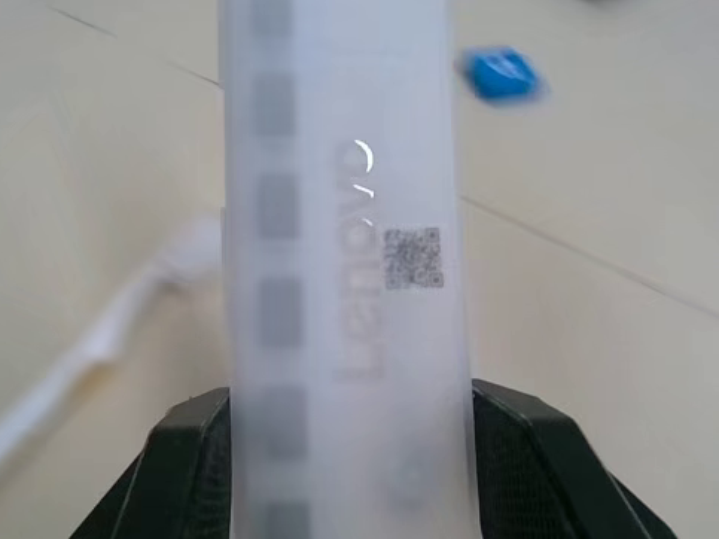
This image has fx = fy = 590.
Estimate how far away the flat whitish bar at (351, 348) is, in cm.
9.2
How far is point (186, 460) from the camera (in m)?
0.069
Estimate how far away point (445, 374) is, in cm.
9.1
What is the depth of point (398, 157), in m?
0.096
